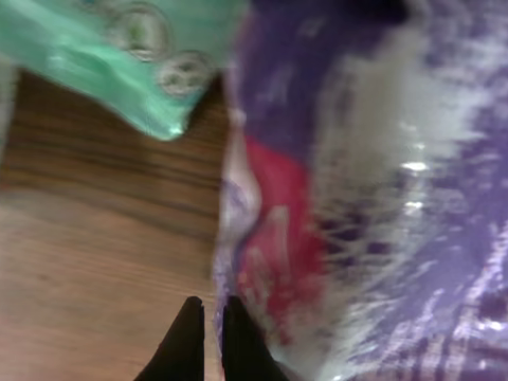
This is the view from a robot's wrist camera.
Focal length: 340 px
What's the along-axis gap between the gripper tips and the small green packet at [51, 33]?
0.013 meters
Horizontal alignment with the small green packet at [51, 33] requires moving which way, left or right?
left
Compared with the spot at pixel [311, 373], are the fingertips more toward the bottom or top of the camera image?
top
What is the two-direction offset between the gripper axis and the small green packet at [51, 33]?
left: 0.036 meters and up: 0.071 meters
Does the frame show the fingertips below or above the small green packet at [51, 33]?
below
